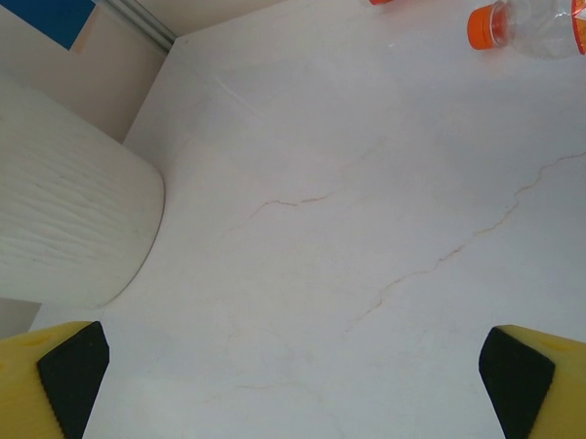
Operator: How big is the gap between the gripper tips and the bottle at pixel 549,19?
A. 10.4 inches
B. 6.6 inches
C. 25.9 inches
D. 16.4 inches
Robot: A
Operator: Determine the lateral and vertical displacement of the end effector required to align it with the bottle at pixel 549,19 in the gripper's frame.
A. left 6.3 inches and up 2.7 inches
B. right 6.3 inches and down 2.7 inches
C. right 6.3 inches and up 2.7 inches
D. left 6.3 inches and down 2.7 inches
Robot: C
